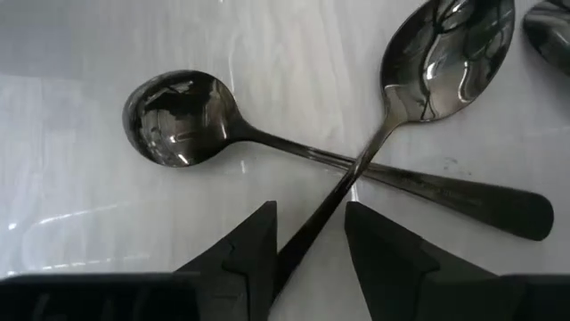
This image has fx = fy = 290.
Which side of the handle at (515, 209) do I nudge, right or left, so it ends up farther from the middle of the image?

left

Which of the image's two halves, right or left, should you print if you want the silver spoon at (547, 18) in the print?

right

